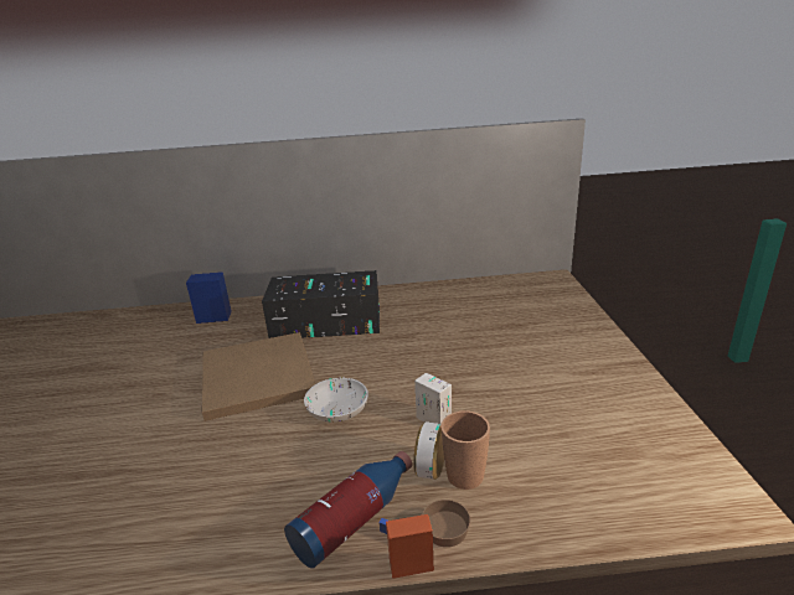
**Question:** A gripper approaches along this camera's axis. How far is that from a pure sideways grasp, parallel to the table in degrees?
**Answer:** 27

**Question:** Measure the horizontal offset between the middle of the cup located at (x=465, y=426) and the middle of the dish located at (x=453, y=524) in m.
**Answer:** 0.108

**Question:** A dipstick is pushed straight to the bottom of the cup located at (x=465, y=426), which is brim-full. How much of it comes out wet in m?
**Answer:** 0.095

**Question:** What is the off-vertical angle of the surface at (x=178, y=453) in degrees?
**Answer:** 90

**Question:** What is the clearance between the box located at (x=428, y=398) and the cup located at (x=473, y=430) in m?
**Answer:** 0.074

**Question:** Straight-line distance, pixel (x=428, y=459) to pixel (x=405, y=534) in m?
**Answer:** 0.152

